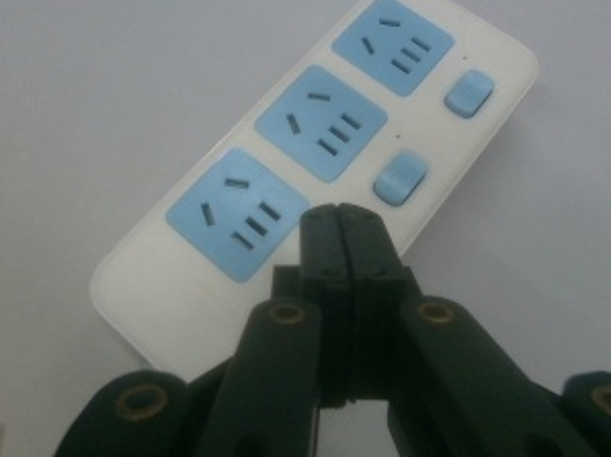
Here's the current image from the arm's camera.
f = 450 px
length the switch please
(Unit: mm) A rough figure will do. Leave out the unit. 19
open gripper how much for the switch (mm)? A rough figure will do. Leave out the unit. 12
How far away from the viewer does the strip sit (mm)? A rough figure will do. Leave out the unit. 148
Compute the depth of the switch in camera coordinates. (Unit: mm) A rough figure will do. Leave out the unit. 144
